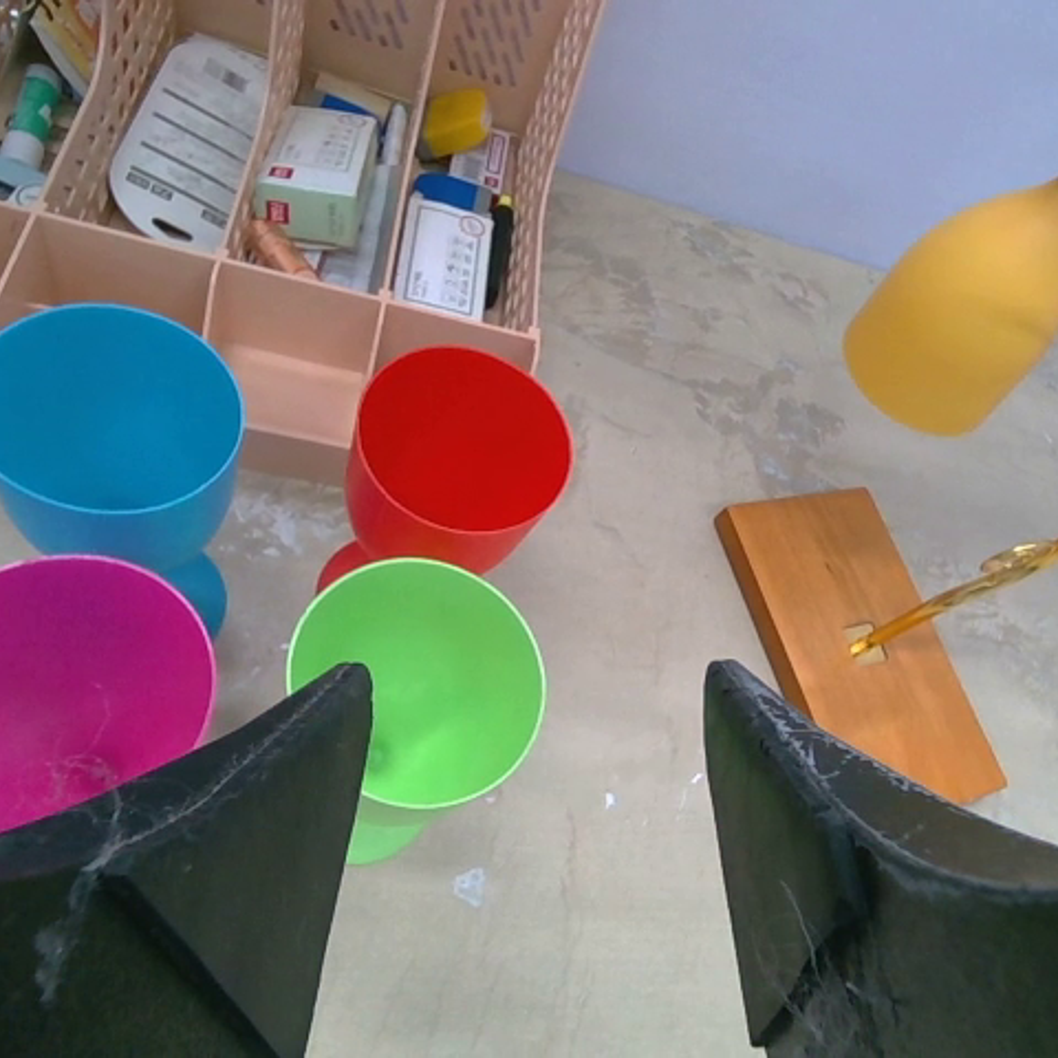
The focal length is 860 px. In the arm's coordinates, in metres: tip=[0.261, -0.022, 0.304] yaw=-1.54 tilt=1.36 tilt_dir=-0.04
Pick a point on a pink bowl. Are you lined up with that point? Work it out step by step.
Pink bowl: at (56, 677)
Going straight down, the gripper lands at: (341, 894)
Offset right in the image ~ -0.113 m
Offset up in the image ~ 0.051 m
Image right, in the arm's axes = (cos(yaw), sin(yaw)) = (cos(-1.54), sin(-1.54)) = (0.031, -1.000)
Image up, in the arm's axes = (-sin(yaw), cos(yaw)) = (1.000, 0.031)
Move = offset right * image right + offset up * image up = -0.113 * (0.031, -1.000) + 0.051 * (1.000, 0.031) = (0.047, 0.115) m
New position = tip + move = (0.261, -0.022) + (0.047, 0.115) = (0.308, 0.093) m
Length of the move = sqrt(0.047**2 + 0.115**2) = 0.124 m
Lined up (within 0.02 m)? 0.124 >= 0.02, so no
